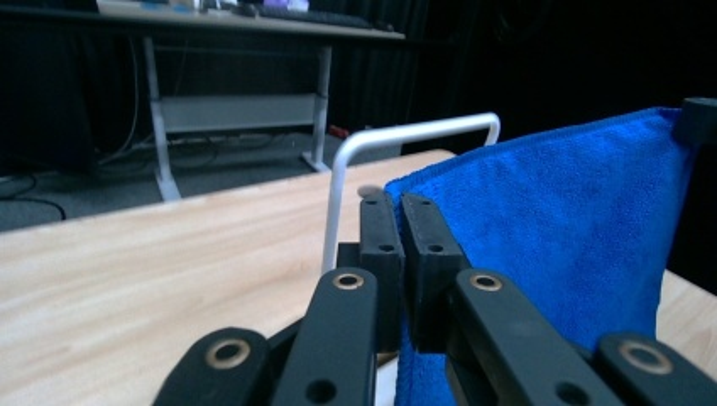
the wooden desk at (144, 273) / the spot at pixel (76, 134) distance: 121.9 cm
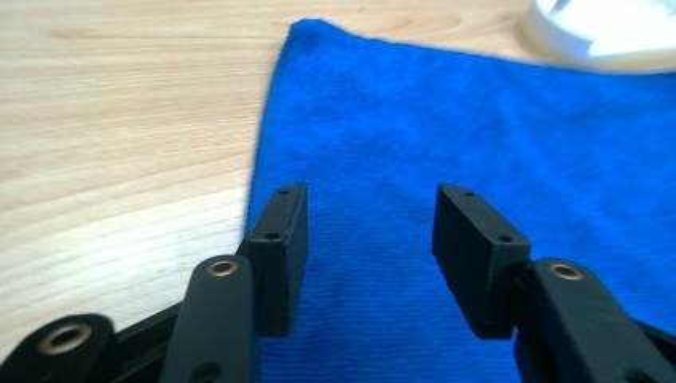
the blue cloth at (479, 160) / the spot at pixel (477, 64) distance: 8.2 cm
